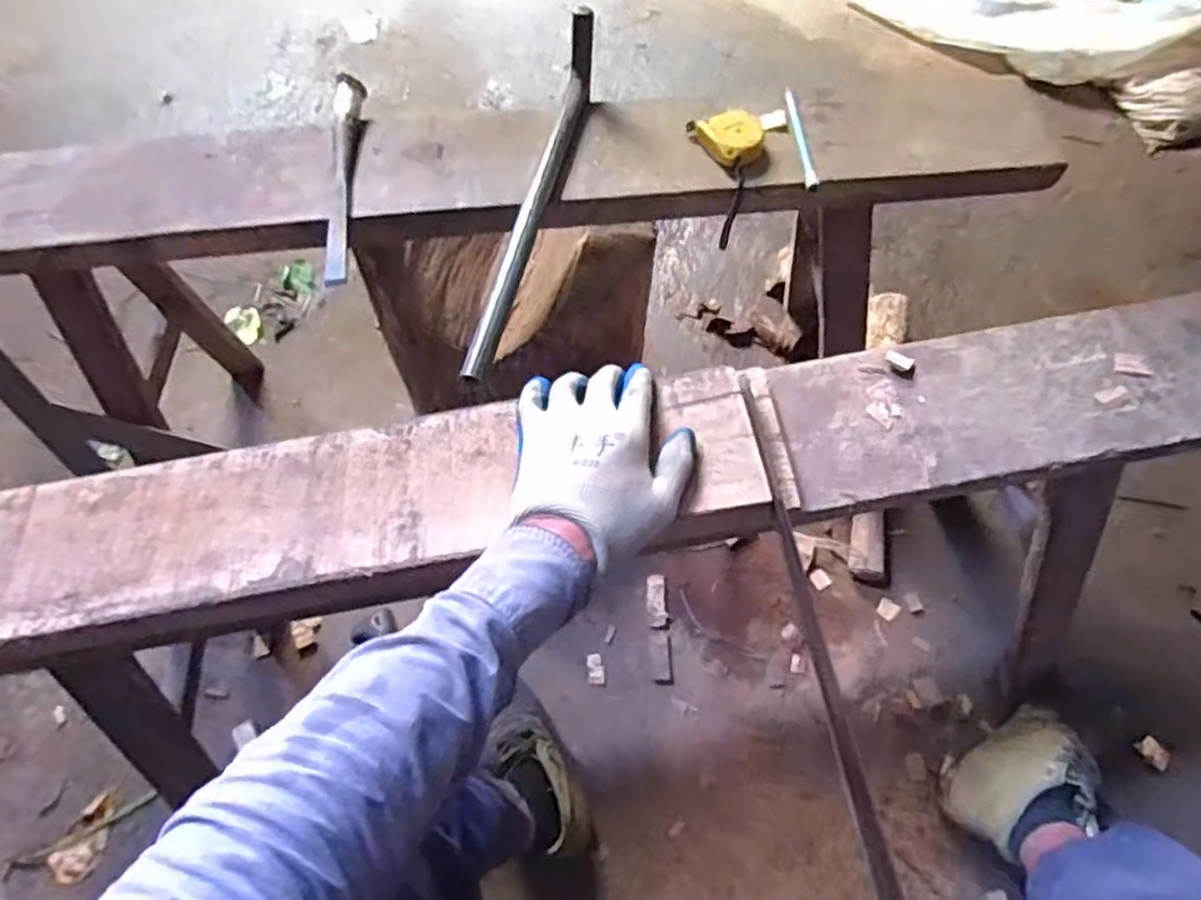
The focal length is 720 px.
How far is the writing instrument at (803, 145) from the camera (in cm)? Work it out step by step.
Endpoints: (785, 89), (813, 190)
Physical span ≈ 10.3 cm
Span in pixels = √((813 - 785)² + (190 - 89)²) = 105 px
Depth = focal length · physical span / span in pixels = 720 · 10.3 / 105 = 70.6 cm
